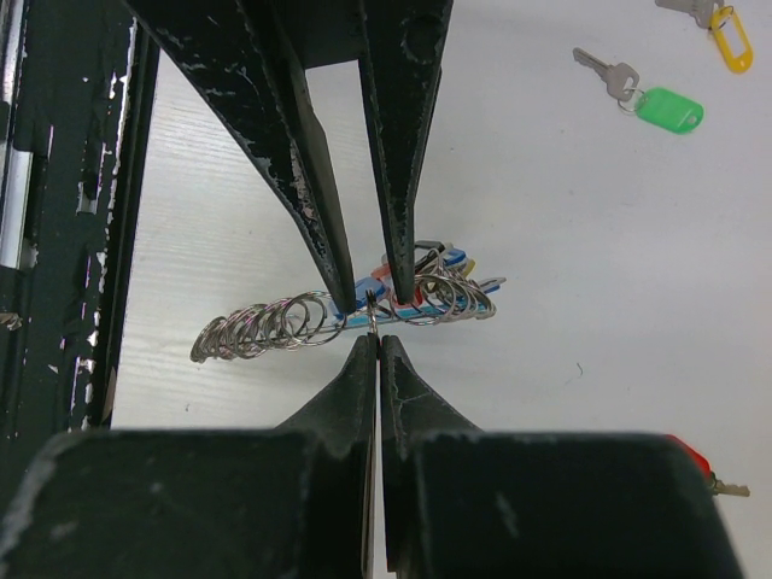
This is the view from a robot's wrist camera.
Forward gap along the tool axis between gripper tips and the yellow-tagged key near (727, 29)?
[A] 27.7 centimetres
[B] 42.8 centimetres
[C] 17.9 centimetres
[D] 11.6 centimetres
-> A
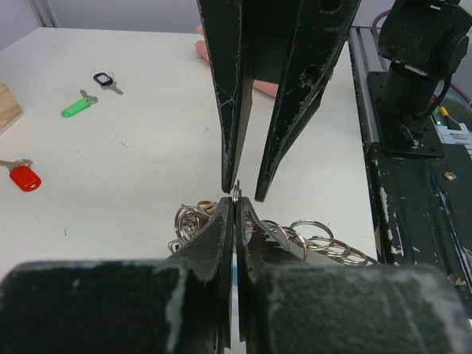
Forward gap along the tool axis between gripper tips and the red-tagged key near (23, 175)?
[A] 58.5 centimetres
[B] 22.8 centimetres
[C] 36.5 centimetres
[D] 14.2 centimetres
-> D
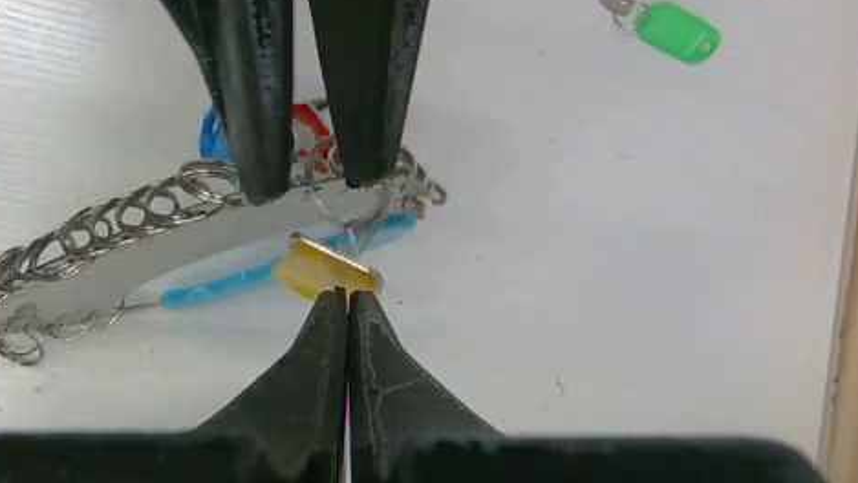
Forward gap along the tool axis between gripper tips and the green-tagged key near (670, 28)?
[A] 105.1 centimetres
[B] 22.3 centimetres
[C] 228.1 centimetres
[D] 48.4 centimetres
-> B
